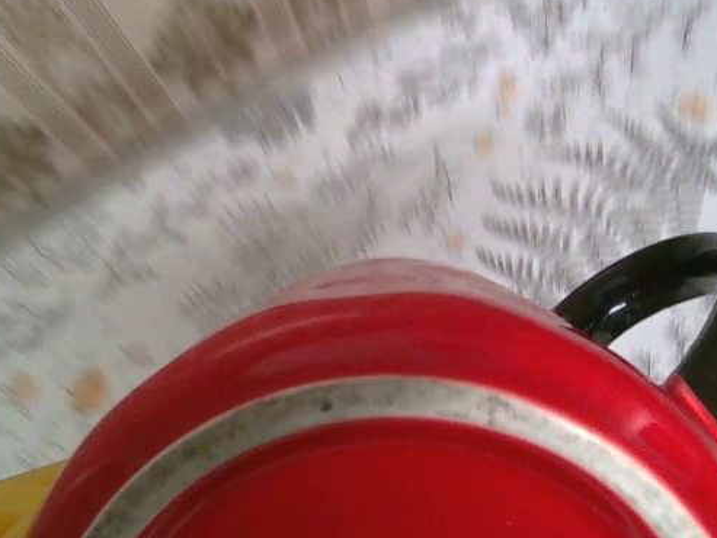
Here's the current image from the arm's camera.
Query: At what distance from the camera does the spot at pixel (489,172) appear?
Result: 0.290 m
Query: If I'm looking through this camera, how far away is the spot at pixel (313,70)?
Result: 0.347 m
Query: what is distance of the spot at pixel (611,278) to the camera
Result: 0.100 m
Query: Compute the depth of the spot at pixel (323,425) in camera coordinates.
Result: 0.052 m
